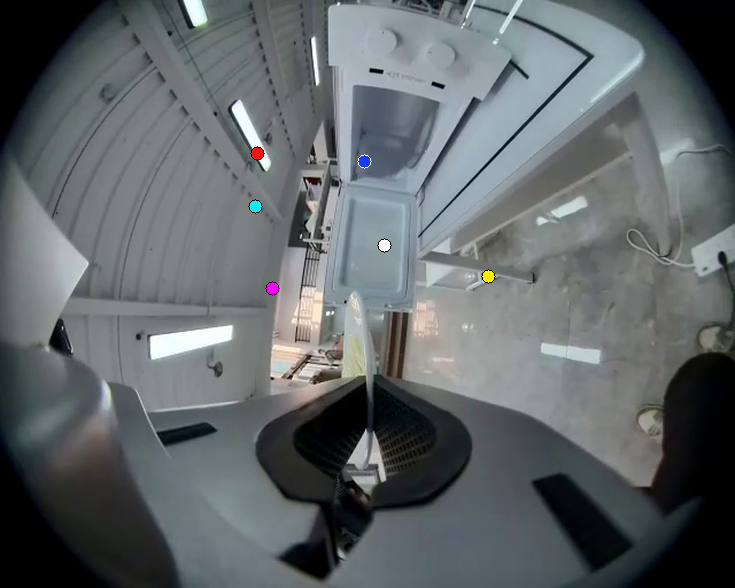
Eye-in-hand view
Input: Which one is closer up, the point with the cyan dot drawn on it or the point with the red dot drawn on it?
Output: the point with the red dot drawn on it
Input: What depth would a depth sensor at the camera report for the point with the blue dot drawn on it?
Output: about 0.48 m
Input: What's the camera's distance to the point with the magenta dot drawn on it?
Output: about 3.34 m
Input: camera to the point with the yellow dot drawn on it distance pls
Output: about 1.09 m
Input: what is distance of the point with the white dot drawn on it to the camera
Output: about 0.47 m
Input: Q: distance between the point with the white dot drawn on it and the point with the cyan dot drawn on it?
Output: about 3.27 m
